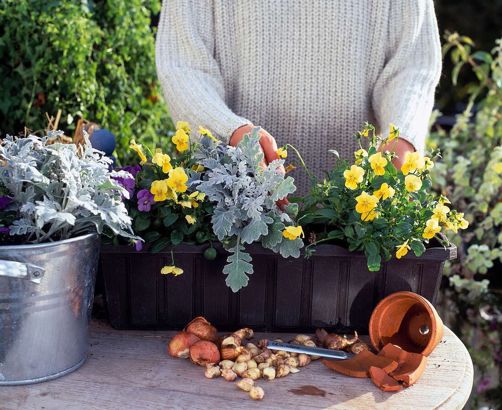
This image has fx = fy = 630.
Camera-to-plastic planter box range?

106.1 cm

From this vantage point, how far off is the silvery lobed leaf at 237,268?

97.4 cm

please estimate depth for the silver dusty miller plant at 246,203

96.7 cm

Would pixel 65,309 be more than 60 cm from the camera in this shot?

Yes

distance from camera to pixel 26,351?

88.7 cm

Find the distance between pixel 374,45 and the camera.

138.9 cm

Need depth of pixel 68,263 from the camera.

89.6 cm

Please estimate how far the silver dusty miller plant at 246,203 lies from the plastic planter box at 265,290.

17.7 cm

